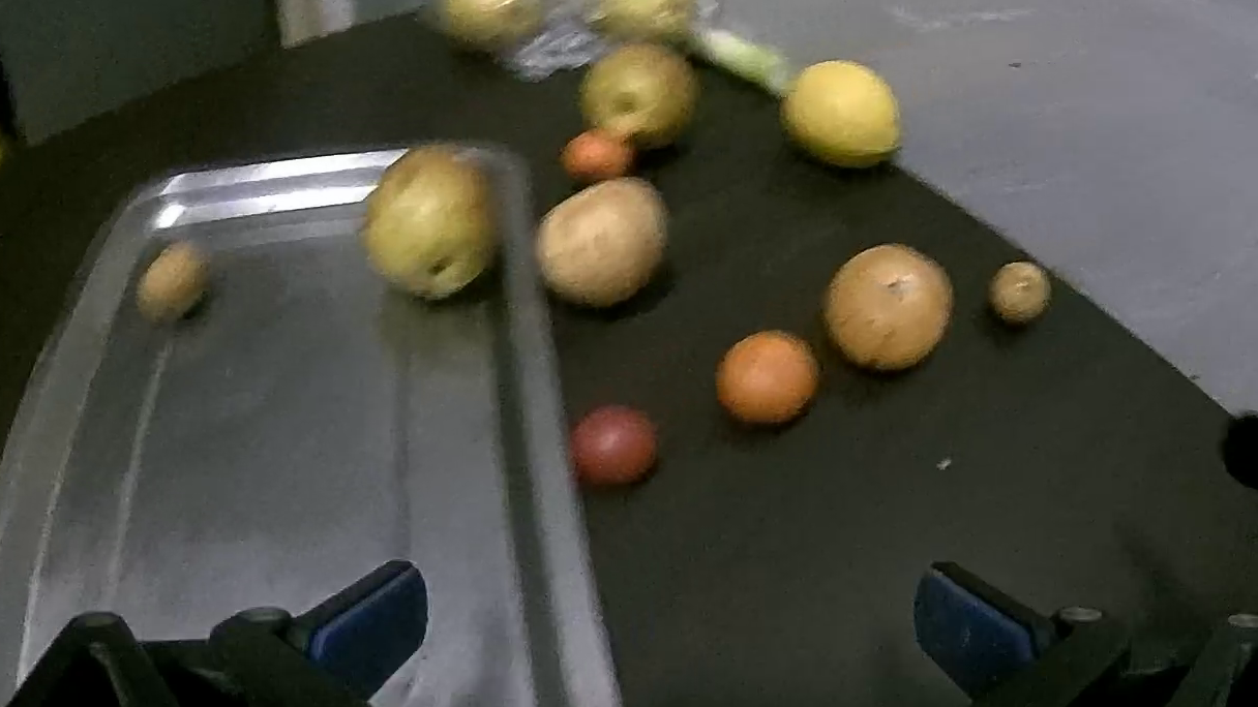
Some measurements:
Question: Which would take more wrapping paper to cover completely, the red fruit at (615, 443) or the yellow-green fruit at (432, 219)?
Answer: the yellow-green fruit

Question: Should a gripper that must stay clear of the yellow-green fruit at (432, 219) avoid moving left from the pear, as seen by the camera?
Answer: yes

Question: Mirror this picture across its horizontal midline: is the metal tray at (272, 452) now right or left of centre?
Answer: left

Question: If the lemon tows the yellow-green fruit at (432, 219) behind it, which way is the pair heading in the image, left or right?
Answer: right

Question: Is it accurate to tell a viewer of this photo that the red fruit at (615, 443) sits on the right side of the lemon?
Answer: no

